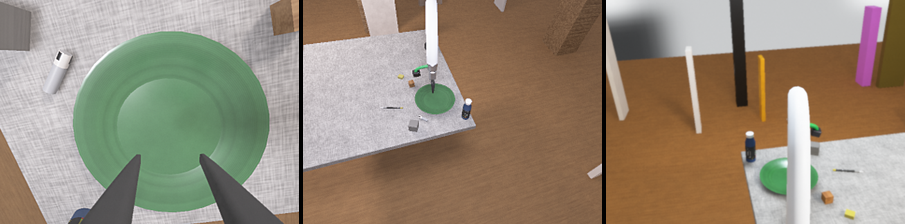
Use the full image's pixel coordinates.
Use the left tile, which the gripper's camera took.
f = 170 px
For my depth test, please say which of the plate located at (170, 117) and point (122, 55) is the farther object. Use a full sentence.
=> Of the plate located at (170, 117) and point (122, 55), the one farther from the camera is the plate located at (170, 117).
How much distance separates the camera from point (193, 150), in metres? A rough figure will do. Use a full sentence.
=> Point (193, 150) lies at roughly 0.21 metres from the camera.
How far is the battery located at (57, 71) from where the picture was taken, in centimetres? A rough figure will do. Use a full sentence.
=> The battery located at (57, 71) lies at roughly 19 centimetres from the camera.
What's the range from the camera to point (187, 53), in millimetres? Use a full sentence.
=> Along the camera's viewing axis, point (187, 53) is 165 millimetres out.
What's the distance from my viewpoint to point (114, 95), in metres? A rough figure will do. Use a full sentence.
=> From the lens, point (114, 95) is about 0.19 metres away.
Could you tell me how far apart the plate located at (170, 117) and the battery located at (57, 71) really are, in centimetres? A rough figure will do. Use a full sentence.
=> Going straight from the plate located at (170, 117) to the battery located at (57, 71) covers 14 centimetres.
